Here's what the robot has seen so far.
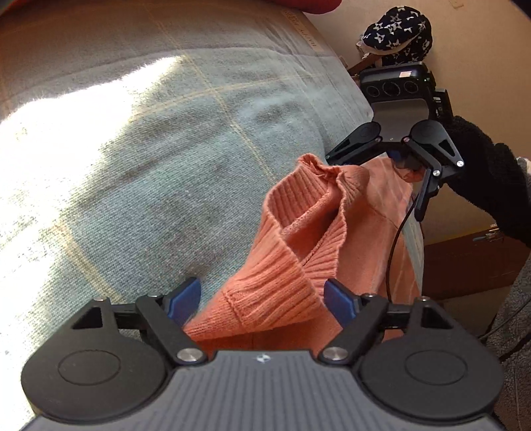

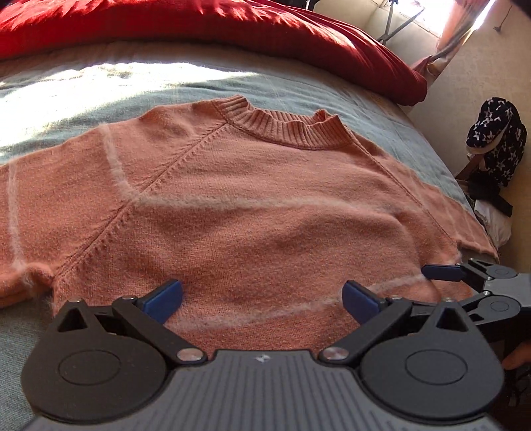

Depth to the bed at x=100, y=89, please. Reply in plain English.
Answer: The camera is 9.4 inches from the bed at x=100, y=89.
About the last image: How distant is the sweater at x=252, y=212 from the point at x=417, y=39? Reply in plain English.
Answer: Estimated: 92.6 inches.
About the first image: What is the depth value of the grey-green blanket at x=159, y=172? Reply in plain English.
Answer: Its depth is about 5.6 inches.
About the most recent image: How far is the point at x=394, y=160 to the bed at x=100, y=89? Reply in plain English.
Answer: Just about 18.1 inches.
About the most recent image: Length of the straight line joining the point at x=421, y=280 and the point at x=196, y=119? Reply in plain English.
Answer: That's roughly 12.0 inches.
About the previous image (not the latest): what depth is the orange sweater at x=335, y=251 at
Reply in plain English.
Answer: Close to 6.6 inches.
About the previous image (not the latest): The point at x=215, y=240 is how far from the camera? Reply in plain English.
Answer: 6.3 inches.
